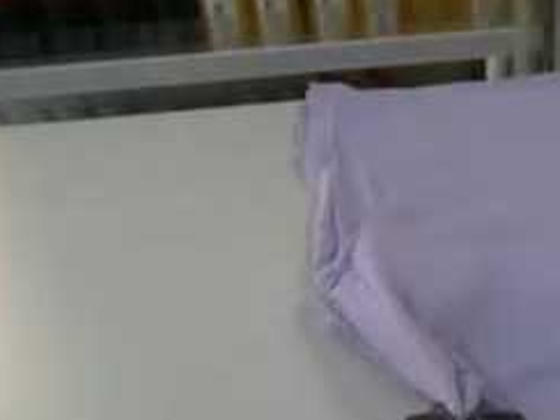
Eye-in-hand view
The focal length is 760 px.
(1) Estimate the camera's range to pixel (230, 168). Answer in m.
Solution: 0.453 metres.
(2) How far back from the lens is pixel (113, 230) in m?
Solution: 0.395 metres.
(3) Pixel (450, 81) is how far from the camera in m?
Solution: 1.267 metres.
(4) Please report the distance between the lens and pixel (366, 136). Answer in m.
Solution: 0.467 metres.
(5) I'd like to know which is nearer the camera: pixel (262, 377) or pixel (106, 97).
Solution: Pixel (262, 377).
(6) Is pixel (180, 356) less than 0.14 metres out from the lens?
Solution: No.
